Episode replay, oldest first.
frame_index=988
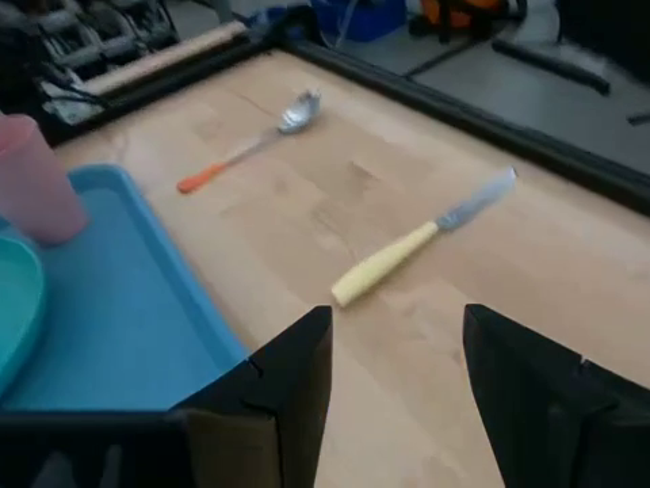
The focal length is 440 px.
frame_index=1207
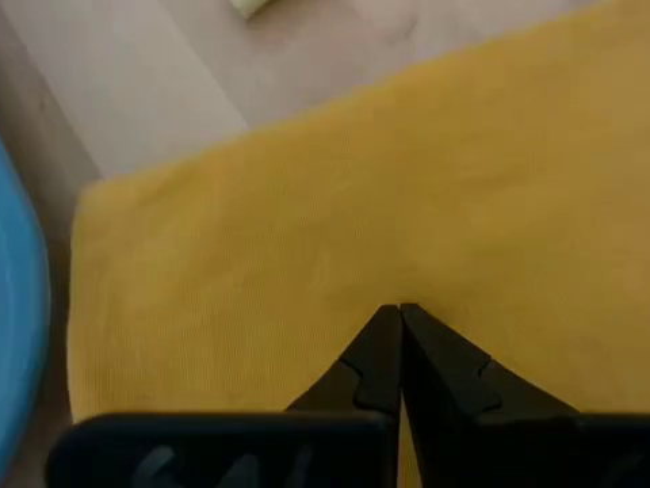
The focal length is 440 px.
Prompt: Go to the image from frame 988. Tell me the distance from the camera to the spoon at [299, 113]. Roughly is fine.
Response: 53 cm.

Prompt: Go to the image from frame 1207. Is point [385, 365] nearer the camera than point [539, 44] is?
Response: Yep.

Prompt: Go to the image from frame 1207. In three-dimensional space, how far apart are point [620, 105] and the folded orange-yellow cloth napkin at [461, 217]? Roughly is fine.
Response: 5 cm.

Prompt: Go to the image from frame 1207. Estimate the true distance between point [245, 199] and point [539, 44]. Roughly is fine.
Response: 9 cm.

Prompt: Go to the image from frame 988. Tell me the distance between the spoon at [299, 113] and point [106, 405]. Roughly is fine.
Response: 36 cm.

